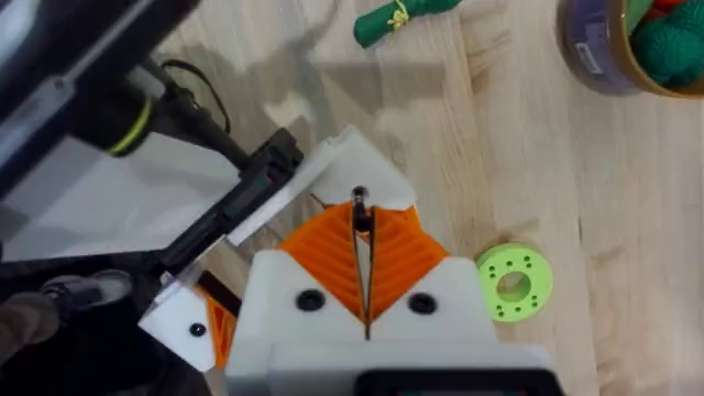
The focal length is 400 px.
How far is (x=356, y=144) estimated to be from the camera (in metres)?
0.21

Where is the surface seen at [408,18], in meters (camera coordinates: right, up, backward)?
(0.045, 0.153, -0.354)

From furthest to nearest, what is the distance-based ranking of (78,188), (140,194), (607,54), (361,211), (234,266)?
(234,266), (607,54), (361,211), (140,194), (78,188)

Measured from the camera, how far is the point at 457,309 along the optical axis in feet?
0.45

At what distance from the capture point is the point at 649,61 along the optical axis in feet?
1.03

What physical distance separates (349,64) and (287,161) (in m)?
0.20

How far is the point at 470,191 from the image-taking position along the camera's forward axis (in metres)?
0.42

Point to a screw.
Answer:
(360, 202)

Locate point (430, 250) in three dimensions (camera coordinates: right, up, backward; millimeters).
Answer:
(31, -24, -167)

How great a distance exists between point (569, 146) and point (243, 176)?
1.132ft

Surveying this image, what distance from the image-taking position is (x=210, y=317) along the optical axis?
0.25 meters

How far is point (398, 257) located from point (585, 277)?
38.0cm

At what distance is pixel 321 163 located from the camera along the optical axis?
0.20 meters

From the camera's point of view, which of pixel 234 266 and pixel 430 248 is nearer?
pixel 430 248

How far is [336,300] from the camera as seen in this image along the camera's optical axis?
0.447ft

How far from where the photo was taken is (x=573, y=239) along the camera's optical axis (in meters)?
0.44

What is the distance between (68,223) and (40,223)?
10 mm

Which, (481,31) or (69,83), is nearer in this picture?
(69,83)
